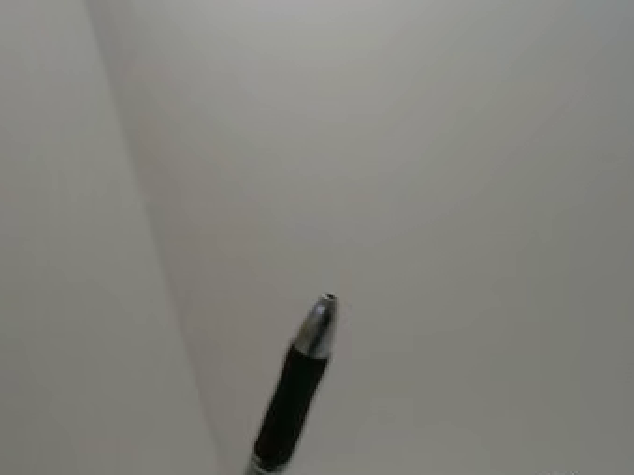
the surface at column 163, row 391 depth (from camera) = 0.849 m.
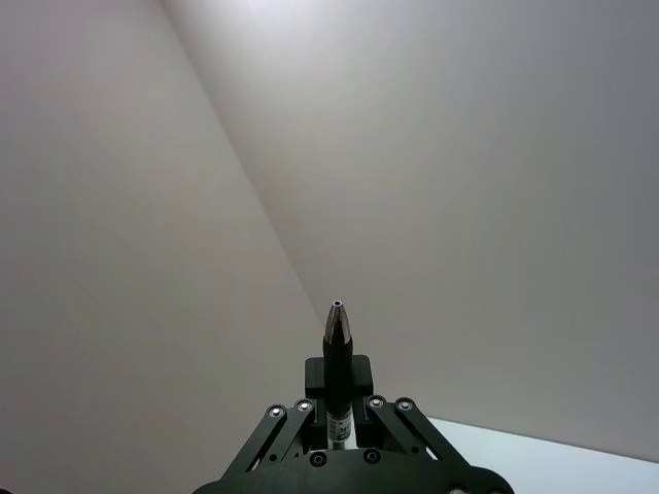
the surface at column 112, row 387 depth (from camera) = 0.605 m.
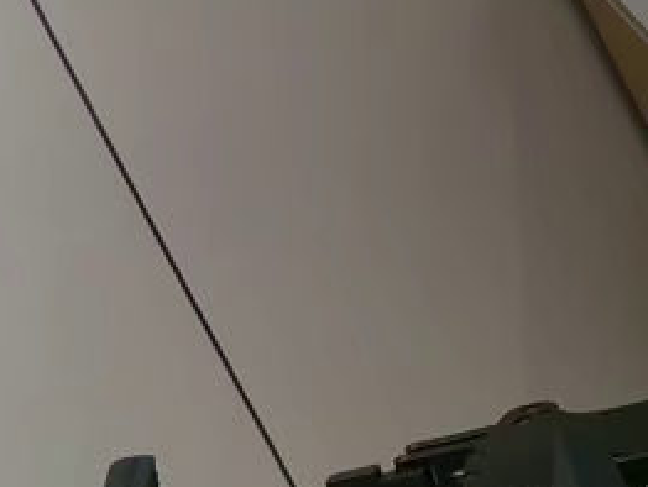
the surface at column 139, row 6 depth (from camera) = 0.641 m.
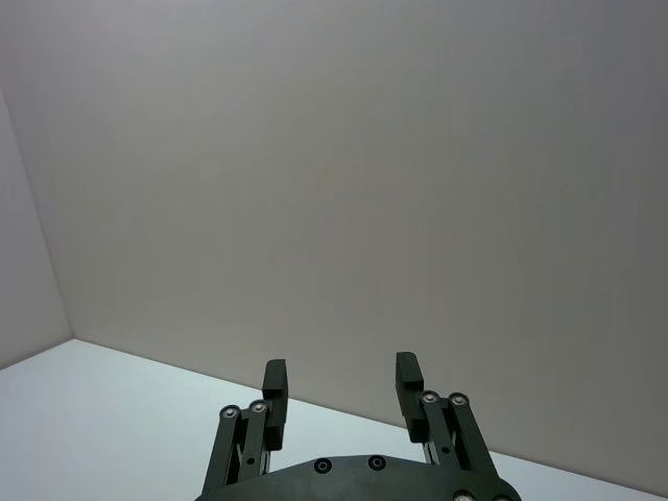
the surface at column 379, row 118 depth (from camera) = 0.411 m.
